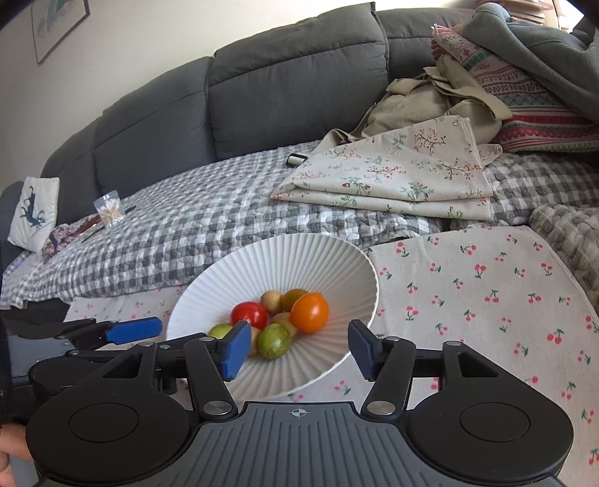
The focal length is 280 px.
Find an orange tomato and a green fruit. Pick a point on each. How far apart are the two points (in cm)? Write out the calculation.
Orange tomato: pixel (310, 310), depth ≈ 24.1 cm
Green fruit: pixel (275, 339), depth ≈ 22.8 cm
Offset in the image plane ≈ 3.7 cm
Depth offset = 24.1 - 22.8 = 1.3 cm
Straight-line distance = √(offset in the image plane² + depth offset²) = √(3.7² + 1.3²) = 3.9 cm
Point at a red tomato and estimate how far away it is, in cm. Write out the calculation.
Position in the image: (250, 311)
Edges: (231, 311), (267, 317)
Size in pixels = √((267 - 231)² + (317 - 311)²) = 36 px
Actual size ≈ 3.6 cm
Distance = focal length · actual size / size in pixels = 280 · 3.6 / 36 = 28.0 cm
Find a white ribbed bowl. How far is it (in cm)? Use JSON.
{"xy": [325, 264], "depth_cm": 30.2}
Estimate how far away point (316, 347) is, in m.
0.23
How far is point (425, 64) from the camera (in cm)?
60.0
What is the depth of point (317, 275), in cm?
30.1
